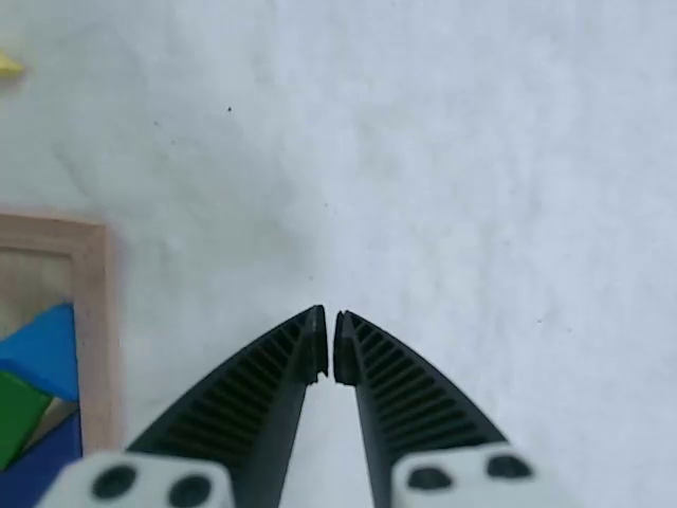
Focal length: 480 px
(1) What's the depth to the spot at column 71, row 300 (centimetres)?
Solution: About 14.4 cm.
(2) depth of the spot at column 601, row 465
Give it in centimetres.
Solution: About 16.2 cm.
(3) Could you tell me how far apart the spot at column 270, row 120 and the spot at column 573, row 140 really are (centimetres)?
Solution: About 8.4 cm.
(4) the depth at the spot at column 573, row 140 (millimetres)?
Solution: About 133 mm.
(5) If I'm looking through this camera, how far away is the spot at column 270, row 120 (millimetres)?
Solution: About 132 mm.
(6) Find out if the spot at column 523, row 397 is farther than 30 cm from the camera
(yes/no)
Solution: No.
